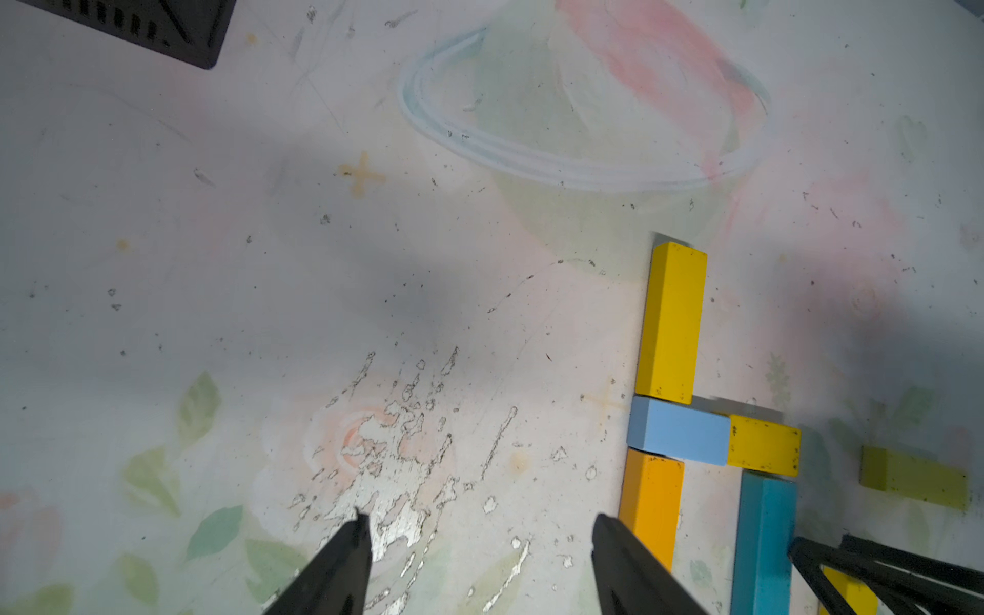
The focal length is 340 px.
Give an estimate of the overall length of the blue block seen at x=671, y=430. Best guess, 6 centimetres.
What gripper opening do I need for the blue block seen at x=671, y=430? It measures about 3 centimetres.
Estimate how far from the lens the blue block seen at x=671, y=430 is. 20 centimetres, roughly.
